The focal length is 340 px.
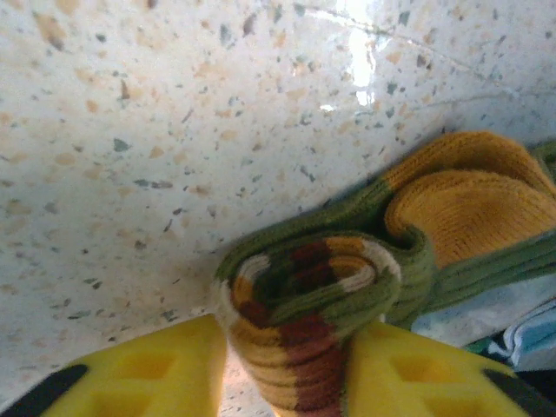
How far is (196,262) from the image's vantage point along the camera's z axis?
0.084 m

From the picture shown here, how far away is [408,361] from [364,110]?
0.055 metres

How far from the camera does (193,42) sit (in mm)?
53

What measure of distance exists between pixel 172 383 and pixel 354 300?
4.3cm

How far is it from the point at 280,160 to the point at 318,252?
28 millimetres

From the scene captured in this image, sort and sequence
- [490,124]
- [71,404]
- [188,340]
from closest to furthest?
[71,404] < [188,340] < [490,124]

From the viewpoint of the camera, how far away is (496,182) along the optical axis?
8.6cm

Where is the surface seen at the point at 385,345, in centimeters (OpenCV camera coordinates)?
(2.3, 2.9, 7.2)

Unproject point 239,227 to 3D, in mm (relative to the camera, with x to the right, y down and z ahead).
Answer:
(-9, 5, 82)

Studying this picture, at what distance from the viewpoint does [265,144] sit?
0.071 meters

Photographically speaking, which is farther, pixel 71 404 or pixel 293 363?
pixel 293 363

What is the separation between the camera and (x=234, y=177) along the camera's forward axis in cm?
7.3

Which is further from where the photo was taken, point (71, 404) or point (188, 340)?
point (188, 340)

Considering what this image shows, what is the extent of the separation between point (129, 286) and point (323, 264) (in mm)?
48

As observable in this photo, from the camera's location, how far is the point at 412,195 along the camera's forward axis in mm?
89

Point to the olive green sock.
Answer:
(306, 291)

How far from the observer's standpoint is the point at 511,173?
8.9 cm

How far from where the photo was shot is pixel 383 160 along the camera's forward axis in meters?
0.089
